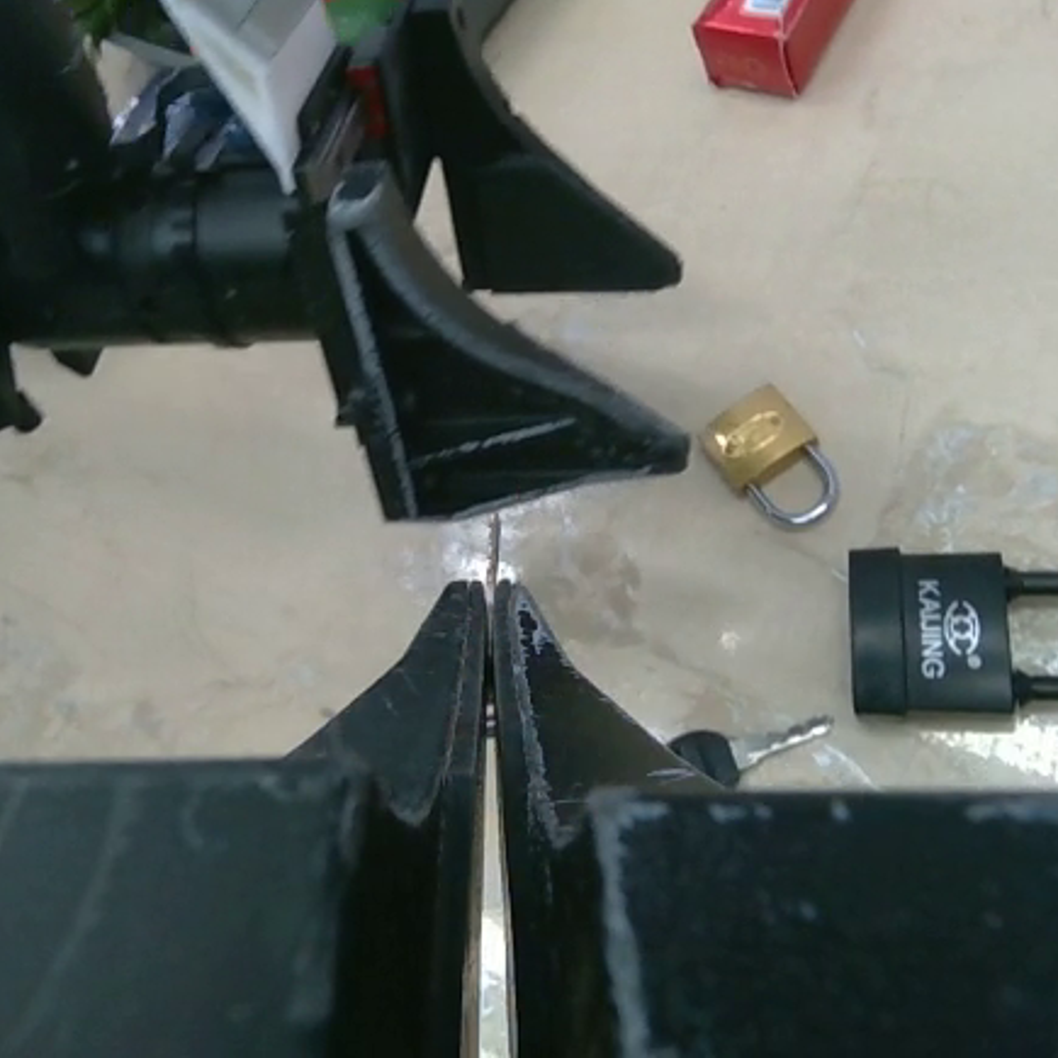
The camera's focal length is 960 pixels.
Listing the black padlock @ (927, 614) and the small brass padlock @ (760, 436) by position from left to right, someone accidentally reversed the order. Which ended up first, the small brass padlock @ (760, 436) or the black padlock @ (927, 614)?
The black padlock.

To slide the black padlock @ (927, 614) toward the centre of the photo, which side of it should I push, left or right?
Right.

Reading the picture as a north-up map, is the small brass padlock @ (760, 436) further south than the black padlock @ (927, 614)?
No.

